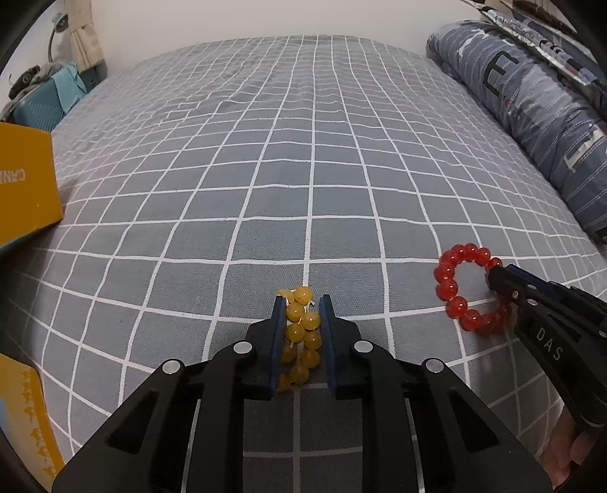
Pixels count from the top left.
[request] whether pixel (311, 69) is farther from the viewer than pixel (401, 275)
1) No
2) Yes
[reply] 2
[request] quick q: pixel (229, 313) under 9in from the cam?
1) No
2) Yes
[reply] 2
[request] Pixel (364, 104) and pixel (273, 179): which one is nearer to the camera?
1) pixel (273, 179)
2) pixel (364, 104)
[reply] 1
